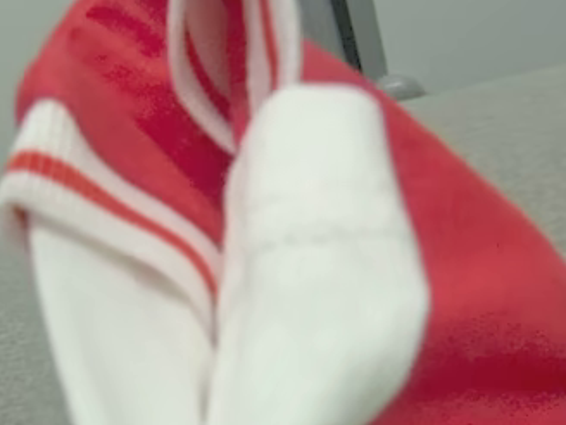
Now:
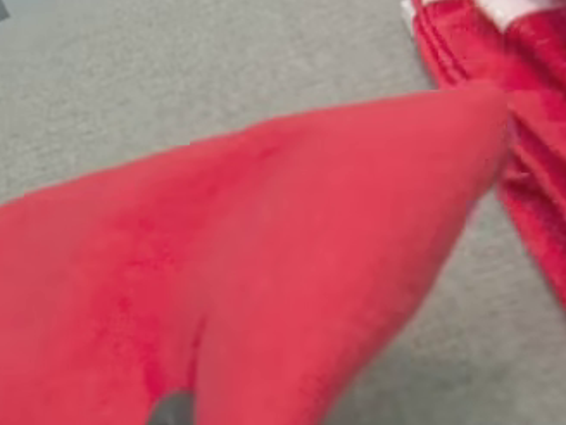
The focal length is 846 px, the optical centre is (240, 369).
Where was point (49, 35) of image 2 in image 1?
[565, 144]
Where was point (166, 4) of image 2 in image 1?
out of view
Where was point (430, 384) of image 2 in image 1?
out of view
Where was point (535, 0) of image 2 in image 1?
out of view
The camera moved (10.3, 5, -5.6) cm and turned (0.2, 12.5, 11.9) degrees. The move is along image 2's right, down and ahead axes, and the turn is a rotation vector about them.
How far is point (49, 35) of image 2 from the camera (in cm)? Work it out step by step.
Same point in image 1: (565, 144)
Lens distortion: small
Without the rotation = (565, 144) rotated by (-0.2, -12.5, -11.9) degrees = (319, 118)
Shift in x = 319 − 49 = 270 px
Pixels from centre = 319 − 240 = 79 px
Depth = (focal length × move right − pixels from centre × move ahead) ÷ shift = (846 × 10.3 − 79 × (-5.6)) ÷ 270 = (8713.8 − (-442.4)) ÷ 270 = 9156.2 ÷ 270 = 33.9 cm
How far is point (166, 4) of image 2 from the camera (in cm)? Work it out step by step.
Same point in image 1: out of view, so can't triangulate
Depth ≈ 31.9 cm
